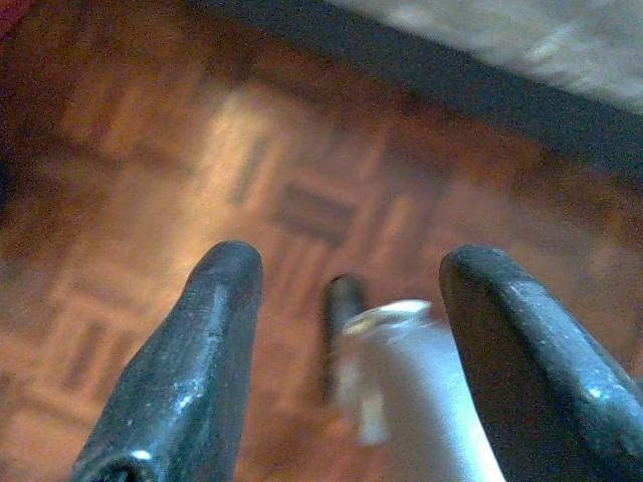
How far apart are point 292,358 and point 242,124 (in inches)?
15.55

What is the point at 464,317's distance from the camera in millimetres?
91

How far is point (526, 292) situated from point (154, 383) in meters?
0.06

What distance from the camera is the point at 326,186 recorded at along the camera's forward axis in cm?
66.6

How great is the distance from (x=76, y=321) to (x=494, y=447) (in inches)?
29.57

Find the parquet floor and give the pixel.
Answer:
(152, 192)

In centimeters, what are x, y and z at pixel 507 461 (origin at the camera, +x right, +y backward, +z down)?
(3.4, -7.2, 4.0)

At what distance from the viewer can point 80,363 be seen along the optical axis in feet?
2.22

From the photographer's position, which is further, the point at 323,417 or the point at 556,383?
the point at 323,417

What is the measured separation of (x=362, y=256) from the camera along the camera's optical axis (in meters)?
0.66

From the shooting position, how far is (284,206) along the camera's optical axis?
66.8 centimetres

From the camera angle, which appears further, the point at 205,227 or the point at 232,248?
the point at 205,227

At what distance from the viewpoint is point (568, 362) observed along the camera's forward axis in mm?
59

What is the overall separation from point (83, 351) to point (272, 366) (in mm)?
317

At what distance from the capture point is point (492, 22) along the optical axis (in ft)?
1.40

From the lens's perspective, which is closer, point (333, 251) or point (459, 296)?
point (459, 296)

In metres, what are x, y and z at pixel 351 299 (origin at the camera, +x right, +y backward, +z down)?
(0.049, -0.618, 0.092)

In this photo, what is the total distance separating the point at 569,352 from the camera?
60 millimetres
